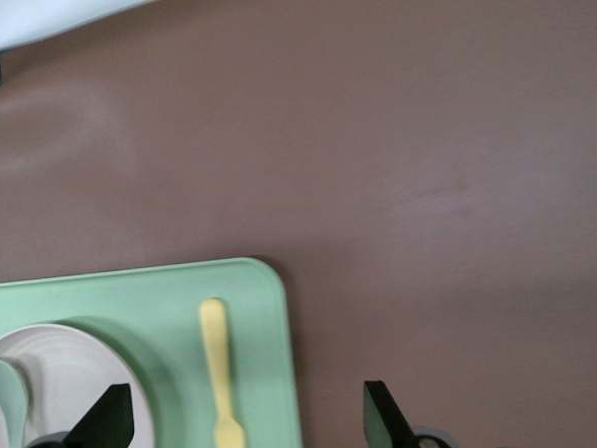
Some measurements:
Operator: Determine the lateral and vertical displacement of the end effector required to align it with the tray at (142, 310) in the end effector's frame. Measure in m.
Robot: It's 0.106 m left and 0.021 m down in the gripper's frame.
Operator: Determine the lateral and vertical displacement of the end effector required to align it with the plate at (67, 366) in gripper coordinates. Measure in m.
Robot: It's 0.182 m left and 0.077 m down.
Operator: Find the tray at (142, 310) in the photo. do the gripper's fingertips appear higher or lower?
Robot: In the photo, the gripper's fingertips appear lower than the tray at (142, 310).
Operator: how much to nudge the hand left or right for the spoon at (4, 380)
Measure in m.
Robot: Approximately 0.241 m left.
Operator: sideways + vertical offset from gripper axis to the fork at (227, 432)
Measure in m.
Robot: You'd move 0.028 m left and 0.122 m down.
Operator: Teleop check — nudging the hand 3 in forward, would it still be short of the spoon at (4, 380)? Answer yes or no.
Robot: yes
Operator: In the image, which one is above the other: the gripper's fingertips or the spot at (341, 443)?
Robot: In the image, the gripper's fingertips are above the spot at (341, 443).
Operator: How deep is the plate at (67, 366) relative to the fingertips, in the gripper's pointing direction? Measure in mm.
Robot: Something like 197 mm.
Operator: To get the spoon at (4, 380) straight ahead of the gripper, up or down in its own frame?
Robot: Shift down.
